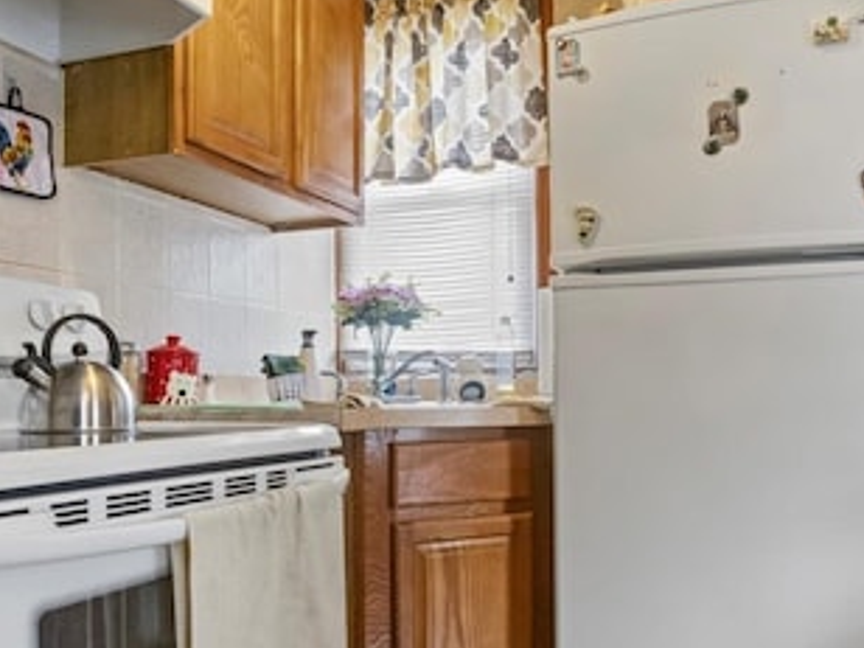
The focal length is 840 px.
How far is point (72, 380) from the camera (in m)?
1.349
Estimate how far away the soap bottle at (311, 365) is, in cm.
233.8
